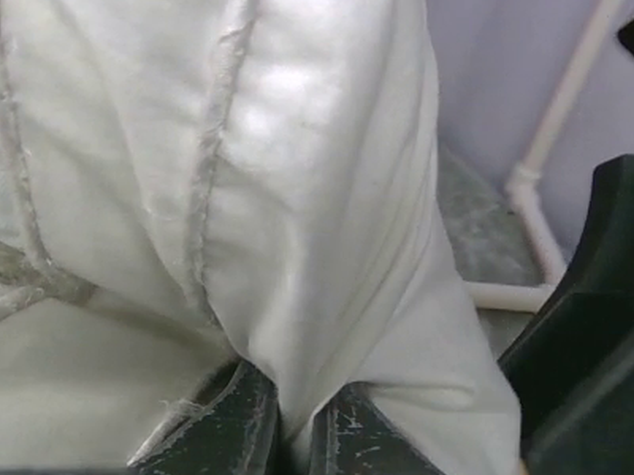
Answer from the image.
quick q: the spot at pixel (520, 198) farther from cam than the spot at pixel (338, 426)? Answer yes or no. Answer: yes
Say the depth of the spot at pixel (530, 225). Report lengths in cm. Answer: 77.5 centimetres, roughly.
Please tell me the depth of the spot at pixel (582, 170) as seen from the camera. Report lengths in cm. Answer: I'd say 77.2 centimetres.
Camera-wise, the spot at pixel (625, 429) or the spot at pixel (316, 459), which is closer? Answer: The spot at pixel (316, 459), by the look of it.
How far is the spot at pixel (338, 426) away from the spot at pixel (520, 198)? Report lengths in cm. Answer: Best guess: 75.3 centimetres.
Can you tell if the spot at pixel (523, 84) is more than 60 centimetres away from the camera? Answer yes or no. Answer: yes
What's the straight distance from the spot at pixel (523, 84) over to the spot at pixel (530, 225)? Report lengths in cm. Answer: 17.0 centimetres
